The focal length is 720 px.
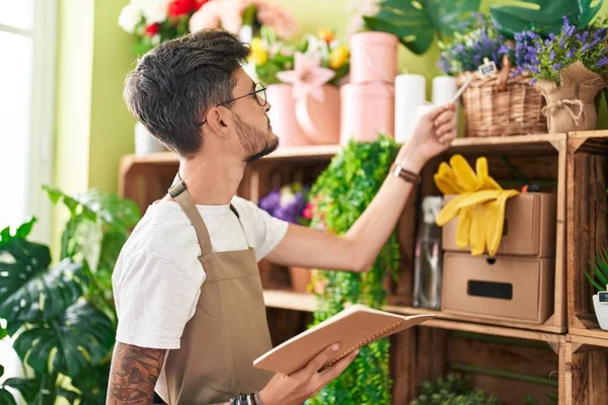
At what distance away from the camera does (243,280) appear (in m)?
1.68

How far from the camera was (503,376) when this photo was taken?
2.12 metres

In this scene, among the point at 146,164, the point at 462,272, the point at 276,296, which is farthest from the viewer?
the point at 146,164

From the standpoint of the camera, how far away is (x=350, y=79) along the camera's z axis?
7.48 ft

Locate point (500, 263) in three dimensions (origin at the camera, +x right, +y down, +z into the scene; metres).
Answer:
(0.49, 0.15, 1.77)

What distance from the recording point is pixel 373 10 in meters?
2.22

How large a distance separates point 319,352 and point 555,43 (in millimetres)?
908

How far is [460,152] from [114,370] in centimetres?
112

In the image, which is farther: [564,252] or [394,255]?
[394,255]

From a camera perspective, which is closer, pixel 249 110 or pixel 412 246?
pixel 249 110

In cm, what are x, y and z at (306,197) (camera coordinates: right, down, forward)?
(1, -1, 236)

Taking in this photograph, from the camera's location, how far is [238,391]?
1.60m

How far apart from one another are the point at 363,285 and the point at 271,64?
32.0 inches

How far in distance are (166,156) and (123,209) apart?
24 cm

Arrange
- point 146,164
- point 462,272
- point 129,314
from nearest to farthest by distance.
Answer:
point 129,314, point 462,272, point 146,164

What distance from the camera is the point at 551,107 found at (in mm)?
1709

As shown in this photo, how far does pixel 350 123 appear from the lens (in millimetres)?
2133

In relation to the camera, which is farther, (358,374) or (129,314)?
(358,374)

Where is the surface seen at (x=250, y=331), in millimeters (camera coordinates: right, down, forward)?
(-122, 297, 1647)

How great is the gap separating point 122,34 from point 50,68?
316 millimetres

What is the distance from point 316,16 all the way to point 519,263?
128cm

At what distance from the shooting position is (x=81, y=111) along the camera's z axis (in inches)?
110

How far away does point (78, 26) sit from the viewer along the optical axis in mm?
2816
